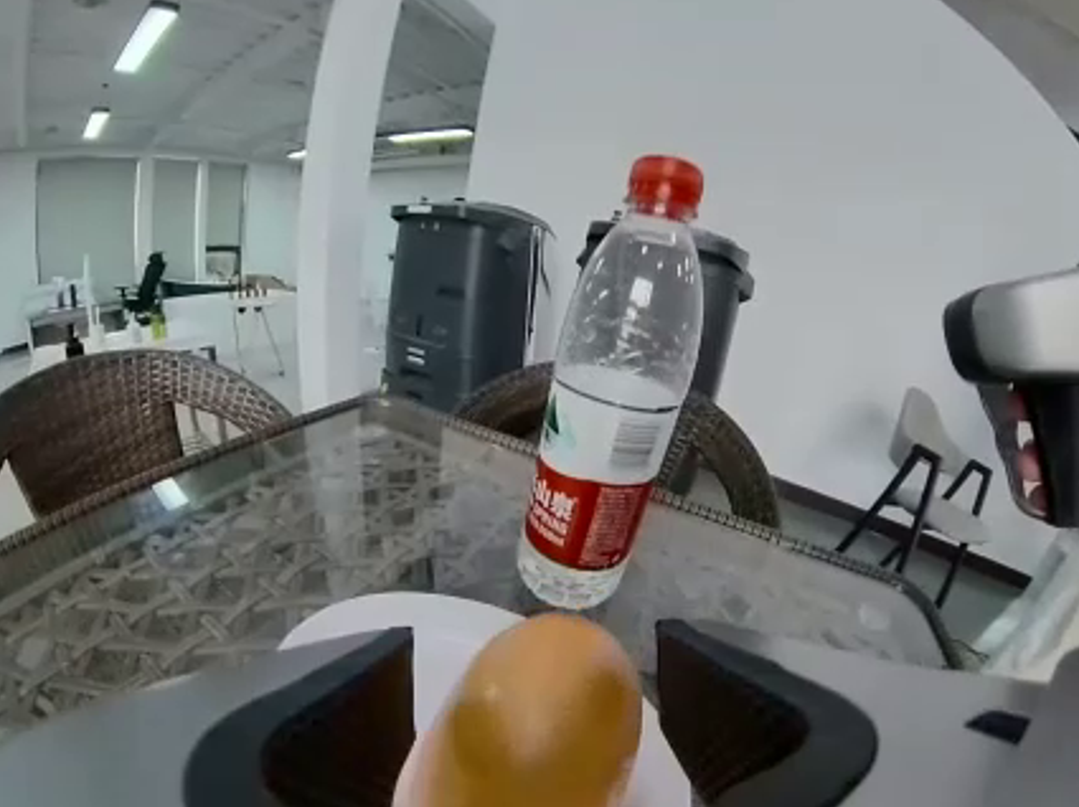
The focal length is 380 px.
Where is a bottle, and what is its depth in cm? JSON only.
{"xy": [605, 430], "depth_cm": 16.1}
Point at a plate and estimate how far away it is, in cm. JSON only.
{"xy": [465, 630], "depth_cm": 17.4}
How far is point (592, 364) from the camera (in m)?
0.156
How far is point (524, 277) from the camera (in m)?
1.459
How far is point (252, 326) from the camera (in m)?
3.164
